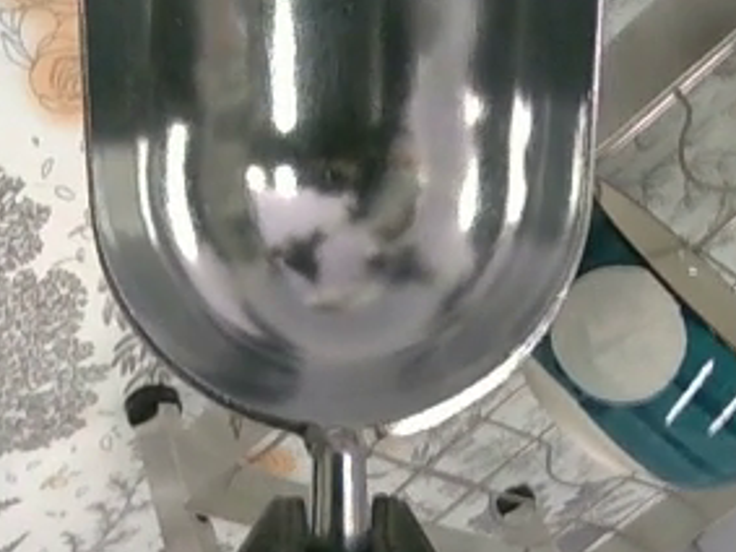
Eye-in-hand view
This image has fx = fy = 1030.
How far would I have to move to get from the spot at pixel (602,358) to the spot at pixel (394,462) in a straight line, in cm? 26.4cm
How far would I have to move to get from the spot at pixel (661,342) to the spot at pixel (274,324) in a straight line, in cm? 21.7cm
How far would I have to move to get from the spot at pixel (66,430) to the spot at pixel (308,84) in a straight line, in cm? 38.4cm
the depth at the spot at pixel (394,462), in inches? 21.9in
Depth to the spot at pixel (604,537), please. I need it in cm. 59.0cm
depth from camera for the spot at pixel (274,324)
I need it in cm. 10.8cm
